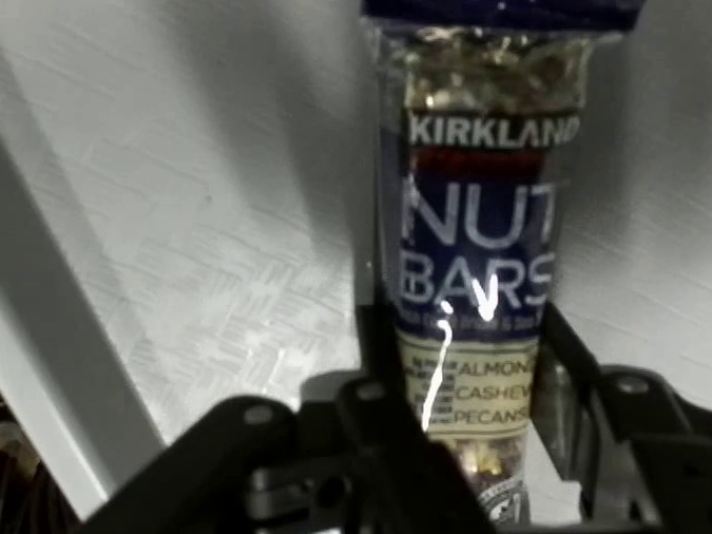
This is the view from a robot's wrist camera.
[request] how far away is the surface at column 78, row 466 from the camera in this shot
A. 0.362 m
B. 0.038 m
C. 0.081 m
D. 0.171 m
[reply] D
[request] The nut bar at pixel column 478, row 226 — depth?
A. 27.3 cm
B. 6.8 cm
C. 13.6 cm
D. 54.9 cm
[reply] C
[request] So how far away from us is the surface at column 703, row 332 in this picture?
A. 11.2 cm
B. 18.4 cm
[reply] B
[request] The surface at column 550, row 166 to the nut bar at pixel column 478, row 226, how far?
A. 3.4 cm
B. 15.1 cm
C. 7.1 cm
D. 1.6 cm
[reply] D
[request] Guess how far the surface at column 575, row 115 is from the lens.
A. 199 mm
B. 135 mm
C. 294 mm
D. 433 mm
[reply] B
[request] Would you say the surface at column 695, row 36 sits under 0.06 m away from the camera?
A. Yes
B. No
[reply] B
